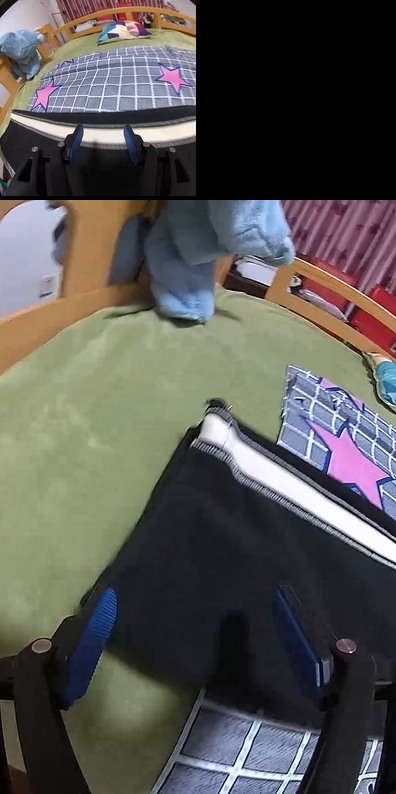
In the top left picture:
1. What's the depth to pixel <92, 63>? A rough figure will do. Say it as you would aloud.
Thirteen inches.
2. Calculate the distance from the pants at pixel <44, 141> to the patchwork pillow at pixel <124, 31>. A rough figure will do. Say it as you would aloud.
Twenty-seven inches.
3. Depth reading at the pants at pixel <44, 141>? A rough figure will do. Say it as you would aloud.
Seven inches.
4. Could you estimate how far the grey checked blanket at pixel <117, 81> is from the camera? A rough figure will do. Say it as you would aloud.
Ten inches.
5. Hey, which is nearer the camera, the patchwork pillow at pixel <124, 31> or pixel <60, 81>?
Pixel <60, 81>.
